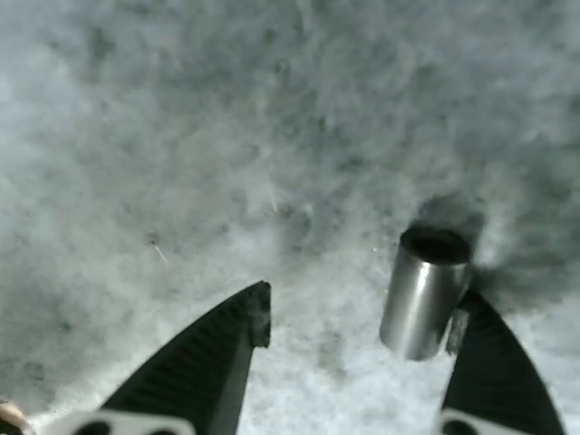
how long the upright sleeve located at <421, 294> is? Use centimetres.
3.7 centimetres

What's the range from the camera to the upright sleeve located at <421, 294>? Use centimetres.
10.5 centimetres

